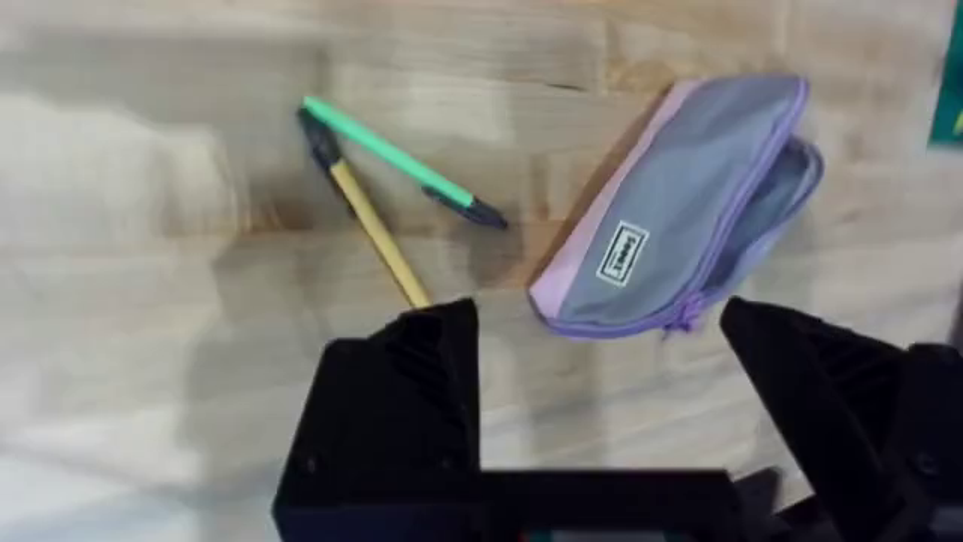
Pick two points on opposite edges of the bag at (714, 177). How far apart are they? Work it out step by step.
Physical size ~ 21.5 cm
Edges: (600, 338), (788, 75)
Size in the image = sqrt((788 - 600)**2 + (338 - 75)**2) = 323 px
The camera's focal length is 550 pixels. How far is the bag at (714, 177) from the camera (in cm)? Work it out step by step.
Depth = focal length * physical size / size in the image = 550 * 21.5 / 323 = 36.6 cm
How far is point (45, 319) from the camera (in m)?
0.257
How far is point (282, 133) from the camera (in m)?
0.291
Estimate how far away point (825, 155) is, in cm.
54.3
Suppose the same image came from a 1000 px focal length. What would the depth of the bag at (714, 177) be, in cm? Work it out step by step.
Depth = focal length * physical size / size in the image = 1000 * 21.5 / 323 = 66.6 cm
